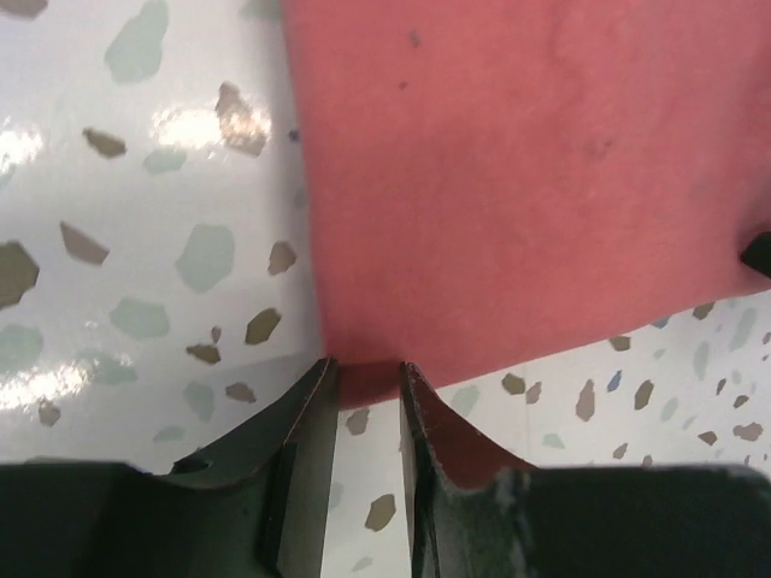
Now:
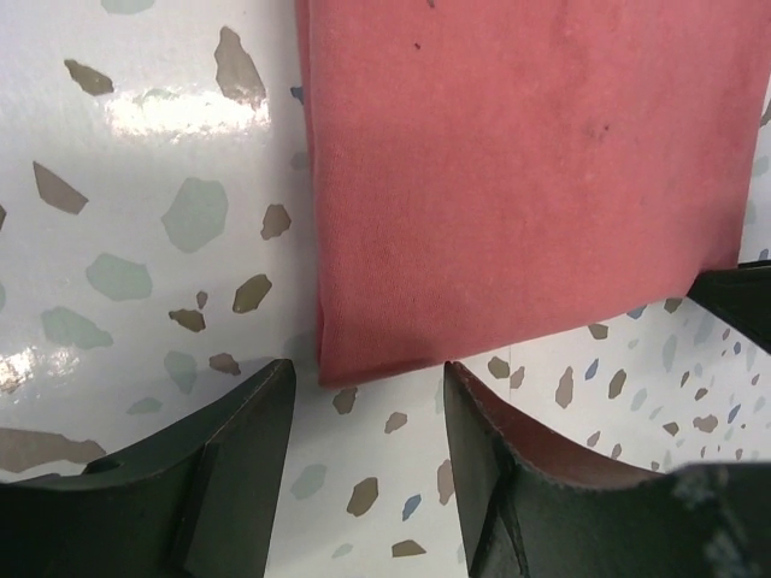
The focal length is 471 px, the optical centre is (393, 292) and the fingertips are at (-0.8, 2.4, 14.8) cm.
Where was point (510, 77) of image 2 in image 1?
[503, 104]
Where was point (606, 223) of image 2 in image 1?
[614, 239]
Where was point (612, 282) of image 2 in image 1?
[626, 296]
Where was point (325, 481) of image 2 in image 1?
[342, 498]
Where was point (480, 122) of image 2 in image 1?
[472, 151]
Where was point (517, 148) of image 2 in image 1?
[513, 173]
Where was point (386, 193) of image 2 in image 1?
[377, 227]
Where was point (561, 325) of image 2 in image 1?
[570, 343]
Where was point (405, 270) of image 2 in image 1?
[401, 299]
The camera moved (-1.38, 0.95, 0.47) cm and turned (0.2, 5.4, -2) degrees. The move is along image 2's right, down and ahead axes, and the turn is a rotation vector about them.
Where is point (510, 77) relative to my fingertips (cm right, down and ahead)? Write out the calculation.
Match in image 1: (503, 104)
Lens distortion: small
Corrected for the turn = (503, 104) rotated by (-0.2, -5.4, 2) degrees = (463, 112)
Shift in x = 463 − 510 = -47 px
Pixels from centre = 463 − 393 = 70 px
Depth = (focal length × move right − pixels from centre × move ahead) ÷ shift = (471 × (-1.38) − 70 × 0.47) ÷ (-47) = (-649.98 − 32.9) ÷ (-47) = -682.88 ÷ (-47) = 14.5 cm
Right of the camera = (x − centre x) × depth ÷ focal length = (510 − 393) × 14.5 ÷ 471 = 3.6 cm
Down from the camera = (y − centre y) × depth ÷ focal length = (77 − 292) × 14.5 ÷ 471 = -6.6 cm
From the fingertips = (right, down, depth) − fingertips = (3.6, -6.6, 14.5) − (-0.8, 2.4, 14.8) = (4.4, -9.0, -0.3) cm
Is that point where the fingertips would close? no
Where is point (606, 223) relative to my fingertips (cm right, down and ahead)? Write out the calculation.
Match in image 1: (614, 239)
Lens distortion: small
Corrected for the turn = (614, 239) rotated by (-0.2, -5.4, 2) degrees = (564, 249)
Shift in x = 564 − 606 = -42 px
Pixels from centre = 564 − 393 = 171 px
Depth = (focal length × move right − pixels from centre × move ahead) ÷ shift = (471 × (-1.38) − 171 × 0.47) ÷ (-42) = (-649.98 − 80.37) ÷ (-42) = -730.35 ÷ (-42) = 17.4 cm
Right of the camera = (x − centre x) × depth ÷ focal length = (606 − 393) × 17.4 ÷ 471 = 7.9 cm
Down from the camera = (y − centre y) × depth ÷ focal length = (223 − 292) × 17.4 ÷ 471 = -2.5 cm
From the fingertips = (right, down, depth) − fingertips = (7.9, -2.5, 17.4) − (-0.8, 2.4, 14.8) = (8.7, -4.9, 2.6) cm
Is that point where the fingertips would close? no
